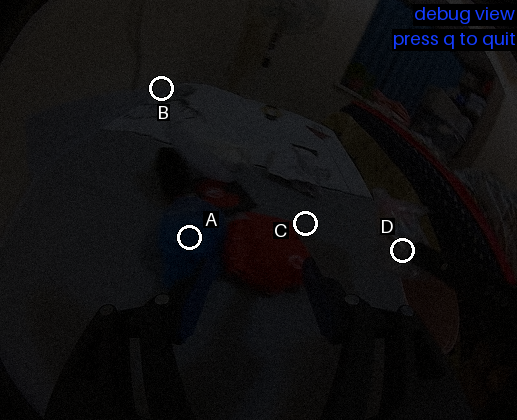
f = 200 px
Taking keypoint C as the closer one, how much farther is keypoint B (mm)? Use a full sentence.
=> The depth offset of keypoint B relative to keypoint C is 152 mm.
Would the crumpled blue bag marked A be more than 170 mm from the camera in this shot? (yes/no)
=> no
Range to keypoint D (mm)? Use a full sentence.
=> Seen from the camera, keypoint D lies at a depth of 133 mm.
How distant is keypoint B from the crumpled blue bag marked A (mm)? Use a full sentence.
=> The straight-line distance between the crumpled blue bag marked A and keypoint B is 441 mm.
